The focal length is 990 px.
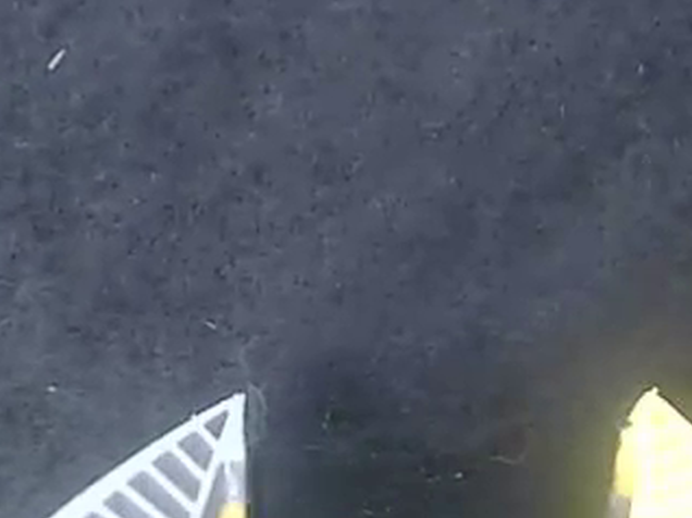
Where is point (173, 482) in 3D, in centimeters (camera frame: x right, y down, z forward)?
(-1.9, 2.4, 10.8)

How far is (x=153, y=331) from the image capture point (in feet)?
0.43

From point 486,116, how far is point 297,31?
0.03m

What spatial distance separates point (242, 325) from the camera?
132mm

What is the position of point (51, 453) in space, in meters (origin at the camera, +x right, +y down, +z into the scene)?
(-0.039, 0.026, 0.133)

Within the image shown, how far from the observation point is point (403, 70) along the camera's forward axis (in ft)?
0.43

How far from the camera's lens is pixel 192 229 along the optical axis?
0.430 feet

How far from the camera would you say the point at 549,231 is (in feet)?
0.43

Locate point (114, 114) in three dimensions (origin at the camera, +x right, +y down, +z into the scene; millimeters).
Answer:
(-30, -19, 130)

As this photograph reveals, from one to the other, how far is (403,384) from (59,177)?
0.05 metres

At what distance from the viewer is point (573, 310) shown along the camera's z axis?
13.3 cm

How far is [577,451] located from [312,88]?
61mm

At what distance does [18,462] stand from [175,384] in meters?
0.02

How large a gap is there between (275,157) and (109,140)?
0.02 m

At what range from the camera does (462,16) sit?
13.0 cm

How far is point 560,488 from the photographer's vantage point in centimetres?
13.5

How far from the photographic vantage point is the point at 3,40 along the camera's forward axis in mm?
128

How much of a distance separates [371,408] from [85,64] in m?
0.06
